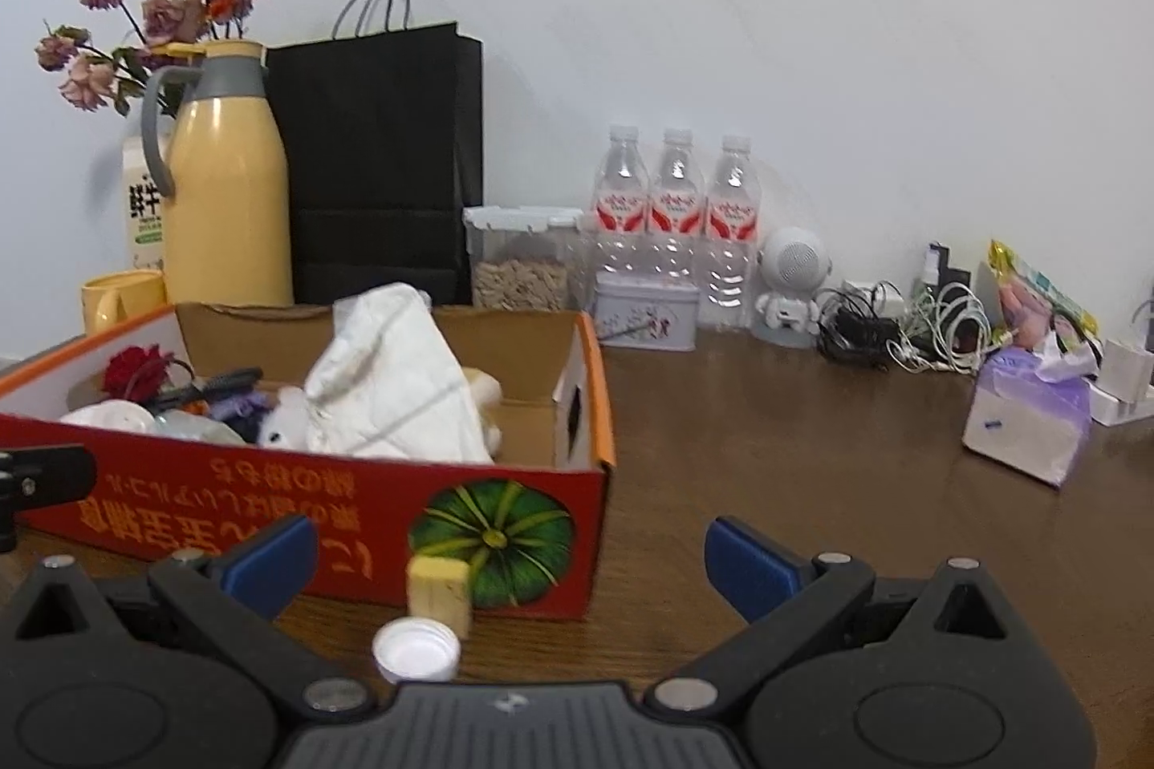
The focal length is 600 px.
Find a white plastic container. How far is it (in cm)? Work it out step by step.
Pixel: (634, 311)
Opposite edges: (593, 307), (695, 318)
Apparent size = sqrt((695 - 593)^2 + (318 - 307)^2) = 103 px
Real size: about 10.2 cm
Depth = focal length * real size / apparent size = 600 * 10.2 / 103 = 59.4 cm
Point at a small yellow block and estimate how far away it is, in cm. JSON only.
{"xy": [433, 579], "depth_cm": 20.0}
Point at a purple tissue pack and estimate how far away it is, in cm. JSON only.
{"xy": [1013, 431], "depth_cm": 32.1}
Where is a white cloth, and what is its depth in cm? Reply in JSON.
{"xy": [389, 391], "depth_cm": 26.5}
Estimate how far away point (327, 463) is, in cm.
19.8
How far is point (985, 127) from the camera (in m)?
0.531
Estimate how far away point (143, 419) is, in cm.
26.5
